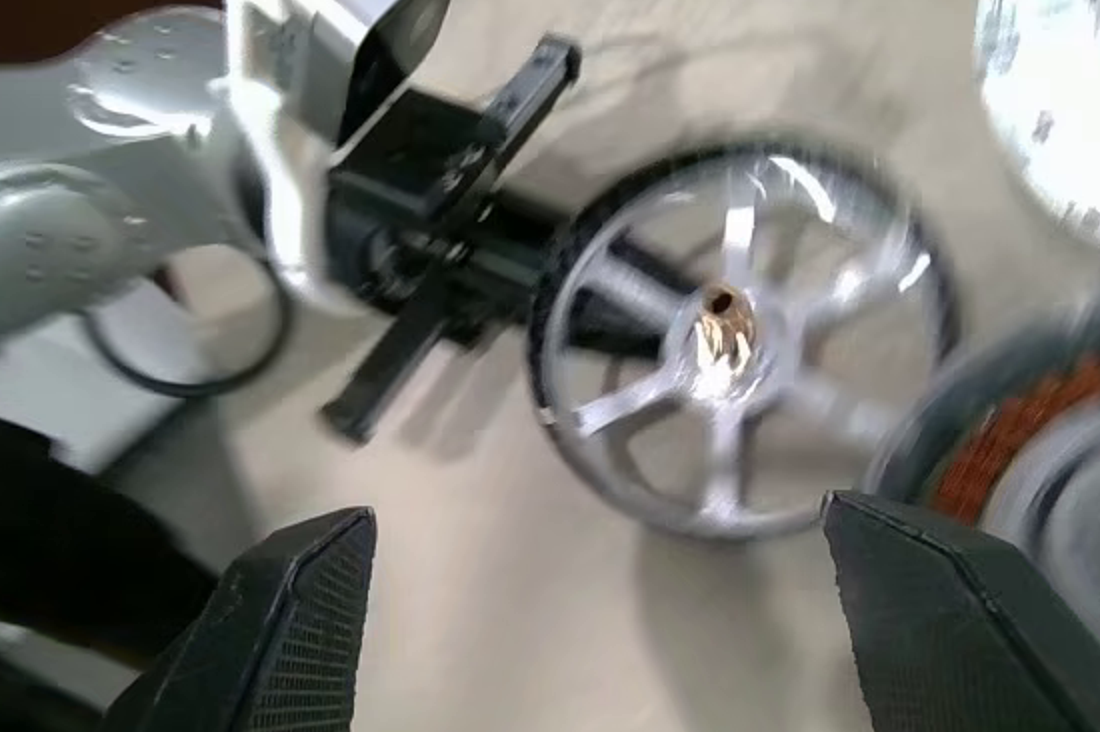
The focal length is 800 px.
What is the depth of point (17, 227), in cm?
20.6
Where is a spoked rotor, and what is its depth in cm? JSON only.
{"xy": [799, 251], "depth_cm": 21.0}
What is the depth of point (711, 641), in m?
0.178
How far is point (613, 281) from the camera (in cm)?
21.0
